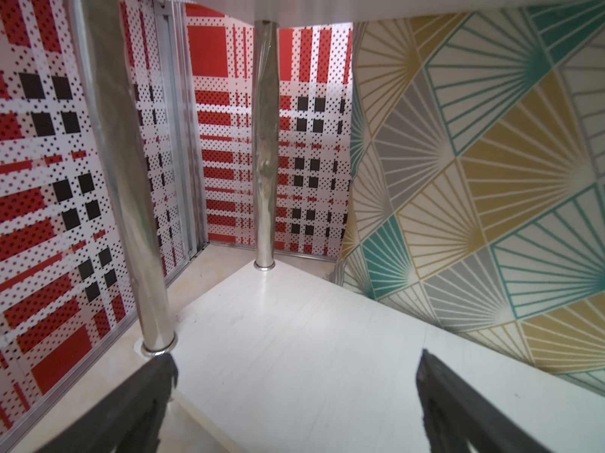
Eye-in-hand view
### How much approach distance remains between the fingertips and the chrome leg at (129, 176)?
105 millimetres

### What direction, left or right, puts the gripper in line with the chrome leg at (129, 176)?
left

